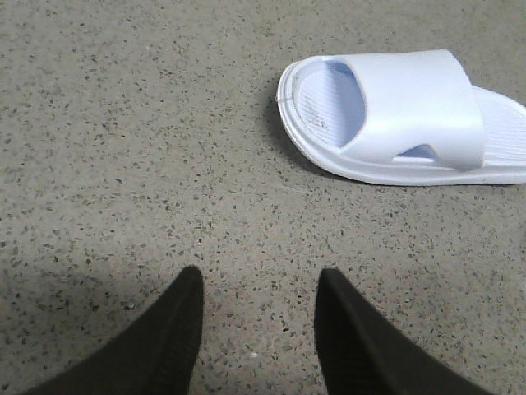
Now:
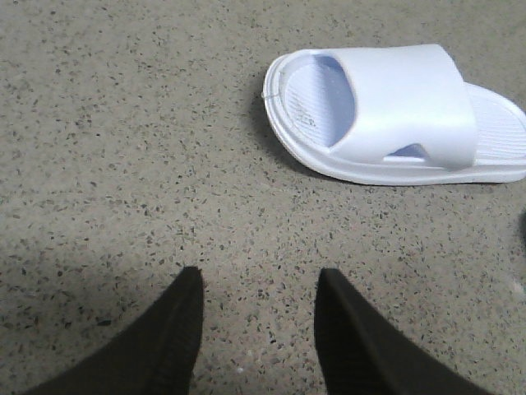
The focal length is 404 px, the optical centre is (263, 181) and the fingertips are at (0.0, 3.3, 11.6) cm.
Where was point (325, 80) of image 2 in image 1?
[337, 84]
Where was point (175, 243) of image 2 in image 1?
[194, 236]
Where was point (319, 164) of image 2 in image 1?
[330, 164]
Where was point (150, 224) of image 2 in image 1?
[171, 218]
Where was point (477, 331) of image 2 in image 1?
[487, 327]
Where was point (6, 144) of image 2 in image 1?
[41, 144]
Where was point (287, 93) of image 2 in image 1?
[299, 96]
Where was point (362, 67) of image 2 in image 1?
[372, 72]
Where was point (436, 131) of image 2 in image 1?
[444, 132]
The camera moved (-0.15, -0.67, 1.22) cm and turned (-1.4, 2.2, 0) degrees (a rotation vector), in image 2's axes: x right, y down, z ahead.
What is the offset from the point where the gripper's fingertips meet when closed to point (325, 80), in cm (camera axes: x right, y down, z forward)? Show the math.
In image 1: (337, 84)
Lens distortion: small
Without the rotation = (337, 84) rotated by (1.4, -2.2, 0) degrees = (321, 74)
Shift in y = 74 - 80 = -6 px, too small to triangulate
Depth: about 26.4 cm
Right of the camera = (x - centre x) * depth / focal length = (325 - 263) * 26.4 / 404 = 4.1 cm
Down from the camera = (y - centre y) * depth / focal length = (80 - 181) * 26.4 / 404 = -6.6 cm
Offset = (right, down, depth) - fingertips = (4.1, -6.6, 26.4) - (0.0, 3.3, 11.6) = (4.1, -9.9, 14.8) cm
Would the fingertips close on that exact spot? no
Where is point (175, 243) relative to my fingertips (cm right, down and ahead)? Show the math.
In image 1: (194, 236)
Lens distortion: small
Without the rotation = (194, 236) rotated by (1.4, -2.2, 0) degrees = (178, 226)
Shift in y = 226 - 243 = -17 px
Pixels from centre = 226 - 181 = 45 px
Depth = (focal length * move down - pixels from centre * move ahead) / shift = (404 * (-0.67) - 45 * 1.22) / (-17) = (-270.68 - 54.9) / (-17) = -325.58 / (-17) = 19.2 cm
Right of the camera = (x - centre x) * depth / focal length = (175 - 263) * 19.2 / 404 = -4.2 cm
Down from the camera = (y - centre y) * depth / focal length = (243 - 181) * 19.2 / 404 = 2.9 cm
Offset = (right, down, depth) - fingertips = (-4.2, 2.9, 19.2) - (0.0, 3.3, 11.6) = (-4.2, -0.4, 7.6) cm
Would the fingertips close on that exact spot? no
